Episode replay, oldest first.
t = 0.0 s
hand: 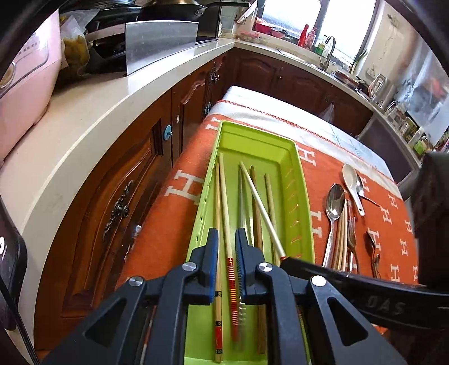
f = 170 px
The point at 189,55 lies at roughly 30.2 cm from the camera.
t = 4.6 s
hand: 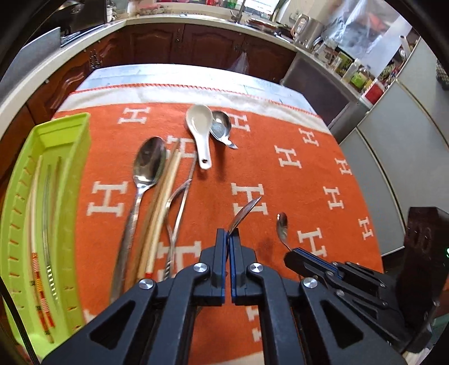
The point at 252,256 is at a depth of 9.3 cm.
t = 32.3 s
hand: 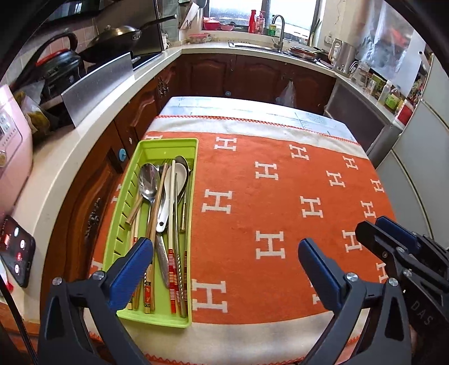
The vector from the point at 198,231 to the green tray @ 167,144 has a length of 17.3 cm.
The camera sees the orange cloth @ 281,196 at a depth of 30.1 cm.
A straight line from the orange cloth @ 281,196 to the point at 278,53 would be 115.5 cm long.
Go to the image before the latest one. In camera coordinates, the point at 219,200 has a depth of 20.5 cm.
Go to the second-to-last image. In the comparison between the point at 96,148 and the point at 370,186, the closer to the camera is the point at 96,148.
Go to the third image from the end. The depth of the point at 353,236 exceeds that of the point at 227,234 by 3.4 cm.
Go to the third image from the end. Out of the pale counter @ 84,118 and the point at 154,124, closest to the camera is the pale counter @ 84,118.
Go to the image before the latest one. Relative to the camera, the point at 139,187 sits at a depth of 18.1 cm.
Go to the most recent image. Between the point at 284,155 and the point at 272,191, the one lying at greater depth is the point at 284,155.
